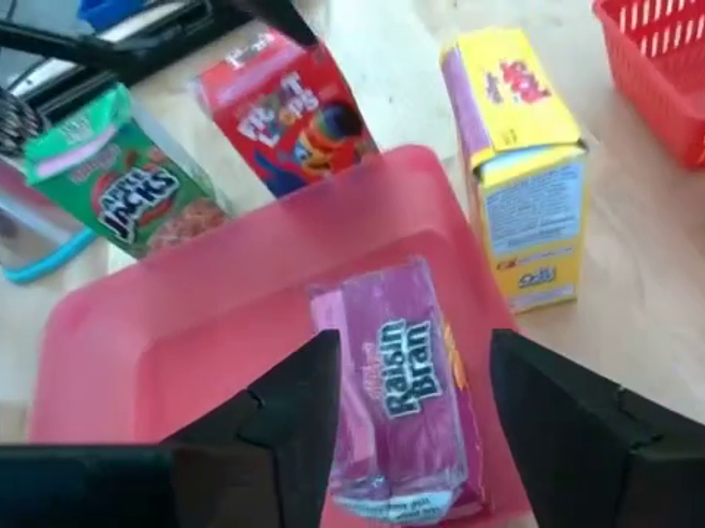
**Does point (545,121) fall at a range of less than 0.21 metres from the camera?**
Yes.

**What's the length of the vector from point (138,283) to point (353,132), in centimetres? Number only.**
16.4

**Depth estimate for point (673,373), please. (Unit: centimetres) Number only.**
21.7

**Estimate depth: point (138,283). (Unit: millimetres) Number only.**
302

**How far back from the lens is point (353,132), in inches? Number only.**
11.3

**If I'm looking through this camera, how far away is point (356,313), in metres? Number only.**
0.153

